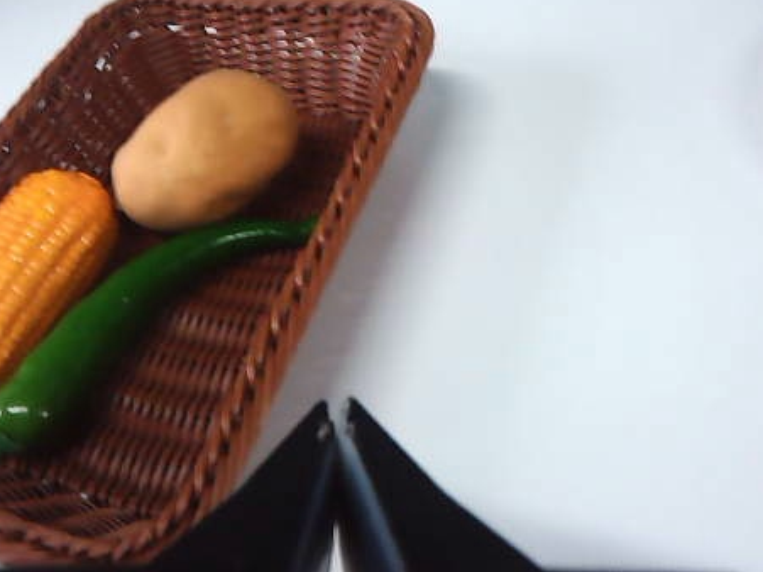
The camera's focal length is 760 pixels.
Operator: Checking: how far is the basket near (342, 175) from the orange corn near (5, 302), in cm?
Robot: 14.8
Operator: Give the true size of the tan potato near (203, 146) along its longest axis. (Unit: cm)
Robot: 8.8
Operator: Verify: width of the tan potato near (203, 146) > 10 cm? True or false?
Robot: False
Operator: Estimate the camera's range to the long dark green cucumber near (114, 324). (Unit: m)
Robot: 0.316
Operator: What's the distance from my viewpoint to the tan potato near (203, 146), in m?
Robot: 0.327
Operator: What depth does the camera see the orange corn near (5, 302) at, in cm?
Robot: 31.4
